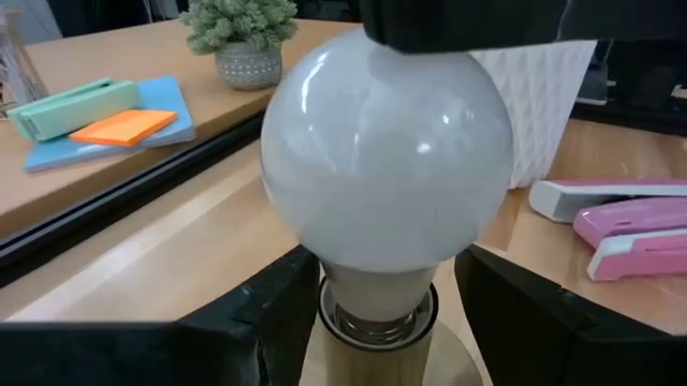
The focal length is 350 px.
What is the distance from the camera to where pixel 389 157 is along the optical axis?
0.063 meters

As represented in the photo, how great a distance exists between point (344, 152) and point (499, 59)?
21.6cm

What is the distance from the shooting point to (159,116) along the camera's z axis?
392 mm

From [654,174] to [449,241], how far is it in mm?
362

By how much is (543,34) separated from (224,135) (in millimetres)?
337

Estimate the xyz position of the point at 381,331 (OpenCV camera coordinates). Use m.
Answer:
(0.011, 0.042, 0.108)

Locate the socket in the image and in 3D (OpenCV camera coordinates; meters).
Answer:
[369, 349], at (0.007, 0.048, 0.108)

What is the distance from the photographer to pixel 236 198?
29.5 centimetres

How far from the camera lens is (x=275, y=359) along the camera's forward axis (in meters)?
0.066

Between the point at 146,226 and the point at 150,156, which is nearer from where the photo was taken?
the point at 146,226

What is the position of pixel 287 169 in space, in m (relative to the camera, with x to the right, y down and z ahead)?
(-0.012, -0.005, 0.071)

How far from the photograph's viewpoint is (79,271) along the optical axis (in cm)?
23.0

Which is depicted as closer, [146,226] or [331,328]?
[331,328]

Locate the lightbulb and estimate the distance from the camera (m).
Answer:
(383,161), 0.064 m

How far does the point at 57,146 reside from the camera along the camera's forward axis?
13.80 inches

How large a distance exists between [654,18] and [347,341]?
4.43 inches

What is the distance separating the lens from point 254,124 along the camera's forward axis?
389mm

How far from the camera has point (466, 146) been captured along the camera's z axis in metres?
0.065

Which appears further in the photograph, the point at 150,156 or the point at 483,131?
the point at 150,156
